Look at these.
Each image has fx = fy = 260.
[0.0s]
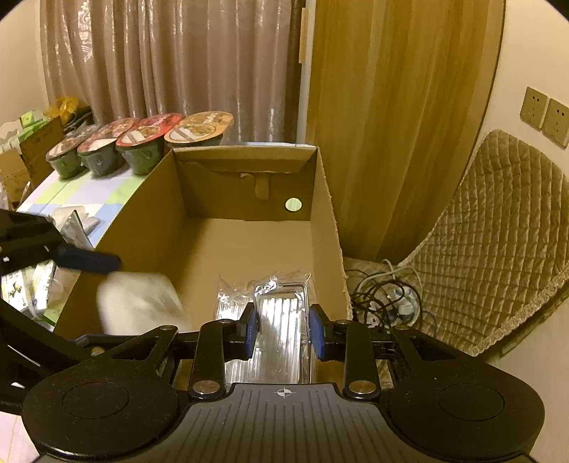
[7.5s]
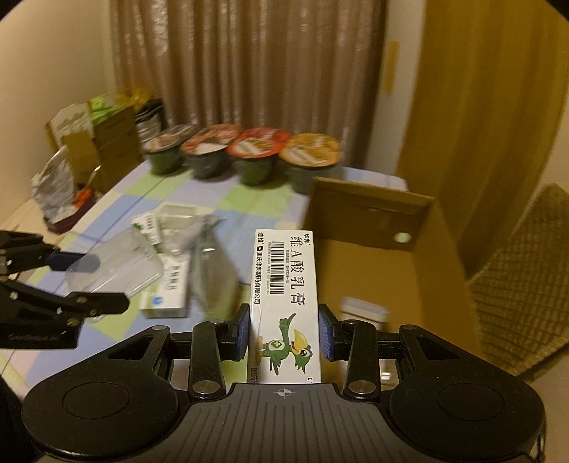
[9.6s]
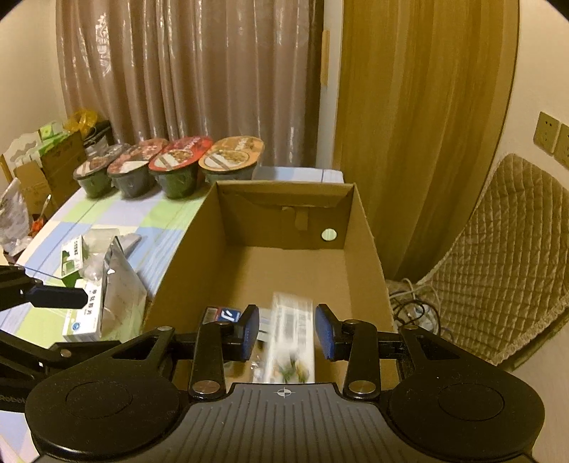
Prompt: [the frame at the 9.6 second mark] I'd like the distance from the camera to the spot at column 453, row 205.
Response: It's roughly 0.716 m from the lens.

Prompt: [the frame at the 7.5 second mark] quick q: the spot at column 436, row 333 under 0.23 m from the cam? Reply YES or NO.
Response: NO

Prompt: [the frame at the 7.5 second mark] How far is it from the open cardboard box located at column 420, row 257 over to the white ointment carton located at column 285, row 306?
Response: ~0.390 m

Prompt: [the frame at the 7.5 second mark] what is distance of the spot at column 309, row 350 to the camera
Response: Looks like 0.120 m.

